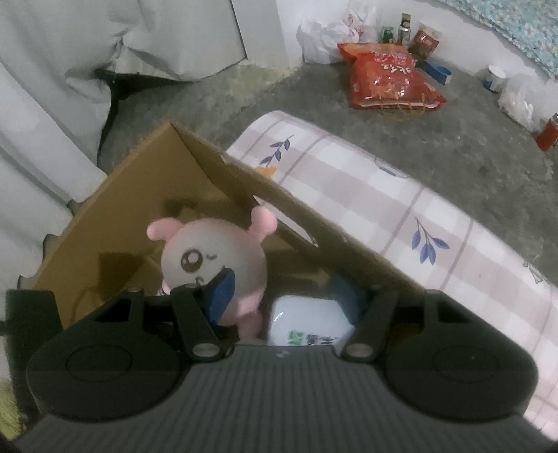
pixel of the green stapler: green stapler not visible
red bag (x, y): (390, 76)
